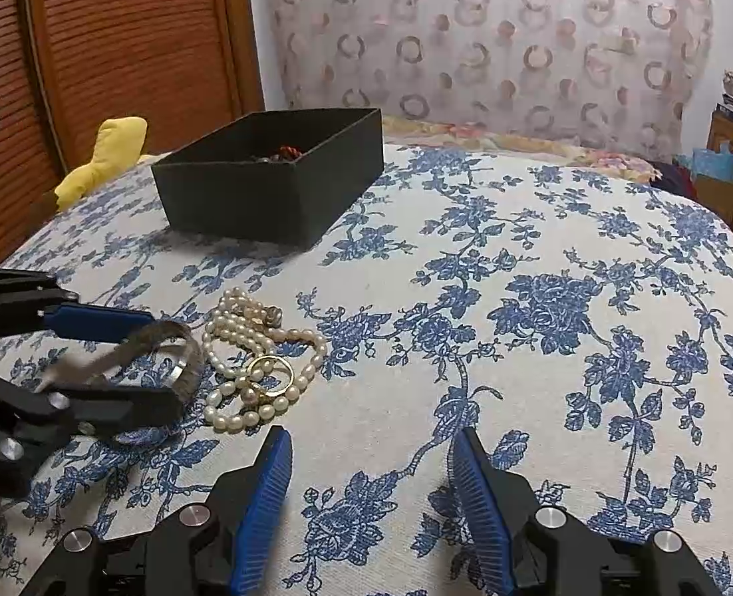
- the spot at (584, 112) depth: 170.2 cm
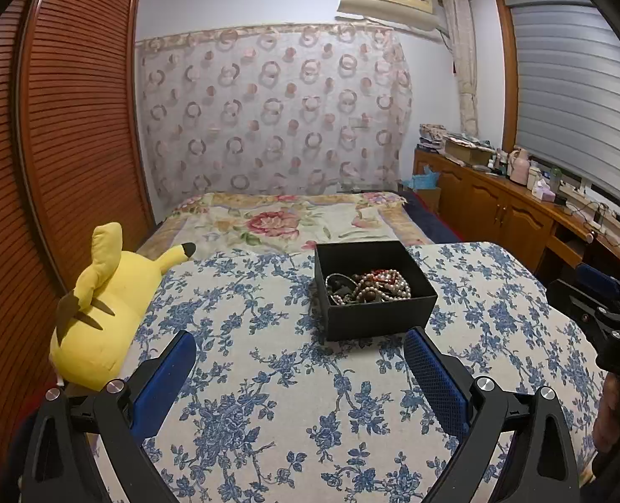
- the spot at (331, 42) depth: 160.1 cm
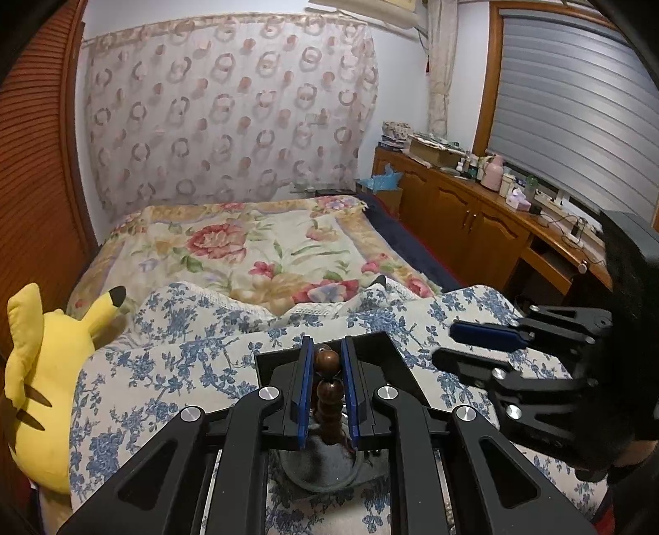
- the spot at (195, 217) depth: 111.8 cm
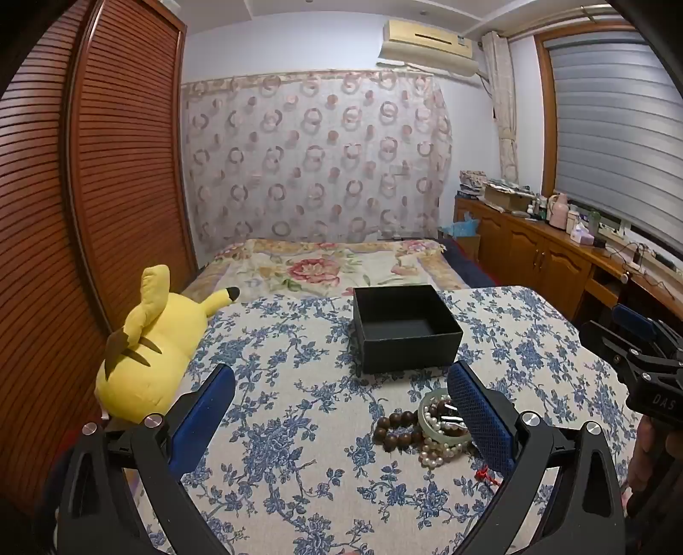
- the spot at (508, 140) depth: 163.5 cm
